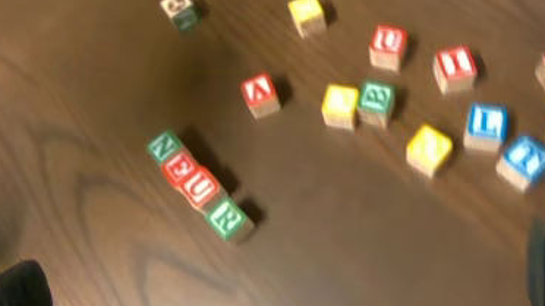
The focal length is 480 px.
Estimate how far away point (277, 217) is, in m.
0.448
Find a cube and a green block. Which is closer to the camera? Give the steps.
Cube: at (526, 161), depth: about 38.9 cm
Green block: at (164, 145), depth: about 47.3 cm
Comparison: 38.9 < 47.3
Closer: cube
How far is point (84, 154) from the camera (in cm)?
52.6
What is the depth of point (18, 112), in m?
0.574
